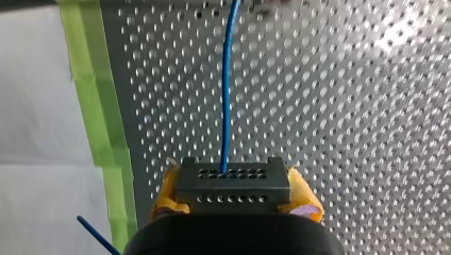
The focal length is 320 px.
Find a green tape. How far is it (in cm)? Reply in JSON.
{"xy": [92, 96], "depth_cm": 40.7}
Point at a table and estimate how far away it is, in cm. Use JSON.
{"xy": [345, 106], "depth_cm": 38.4}
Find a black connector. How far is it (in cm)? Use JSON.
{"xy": [232, 176], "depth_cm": 11.9}
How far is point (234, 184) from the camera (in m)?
0.114
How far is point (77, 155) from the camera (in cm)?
43.4
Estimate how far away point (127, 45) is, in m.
0.384
